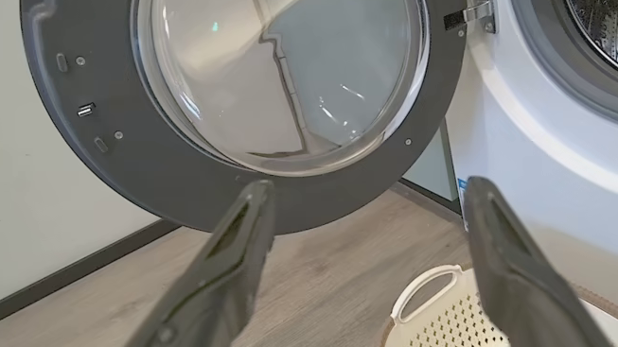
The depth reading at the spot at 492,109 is 61.3 centimetres.
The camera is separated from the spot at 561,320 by 6.4 centimetres.
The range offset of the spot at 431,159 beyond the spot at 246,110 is 34.1 centimetres.
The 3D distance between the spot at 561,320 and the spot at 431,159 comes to 78.9 centimetres.
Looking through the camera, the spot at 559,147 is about 55.5 centimetres away.
